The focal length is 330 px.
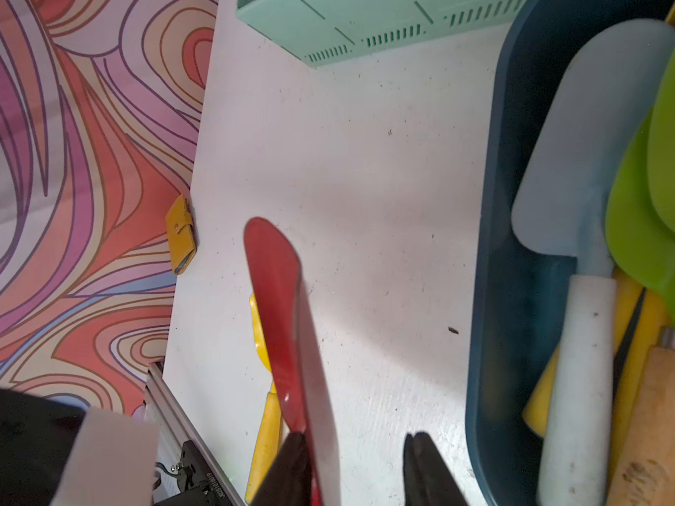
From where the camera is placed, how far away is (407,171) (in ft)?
0.88

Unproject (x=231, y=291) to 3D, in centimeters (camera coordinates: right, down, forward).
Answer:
(-14.0, 4.8, 45.9)

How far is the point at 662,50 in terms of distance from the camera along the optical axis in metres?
0.12

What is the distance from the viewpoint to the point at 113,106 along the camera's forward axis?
1.809 ft

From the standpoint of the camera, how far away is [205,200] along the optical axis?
1.769 ft

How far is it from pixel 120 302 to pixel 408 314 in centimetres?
55.7

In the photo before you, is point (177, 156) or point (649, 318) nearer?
point (649, 318)

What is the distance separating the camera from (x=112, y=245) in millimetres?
586

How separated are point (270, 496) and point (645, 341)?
0.511 feet

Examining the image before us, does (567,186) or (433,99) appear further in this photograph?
(433,99)

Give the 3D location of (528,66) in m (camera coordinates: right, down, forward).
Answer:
(0.094, -0.085, 0.158)

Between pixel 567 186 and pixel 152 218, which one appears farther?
pixel 152 218

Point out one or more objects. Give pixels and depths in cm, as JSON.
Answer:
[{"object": "storage box", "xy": [497, 274], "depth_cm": 15.5}]

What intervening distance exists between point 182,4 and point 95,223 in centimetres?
36.1

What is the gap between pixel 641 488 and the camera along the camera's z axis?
0.370ft

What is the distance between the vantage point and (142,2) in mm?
547

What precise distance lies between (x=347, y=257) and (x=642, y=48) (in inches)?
9.01

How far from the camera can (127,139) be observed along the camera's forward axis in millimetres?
571
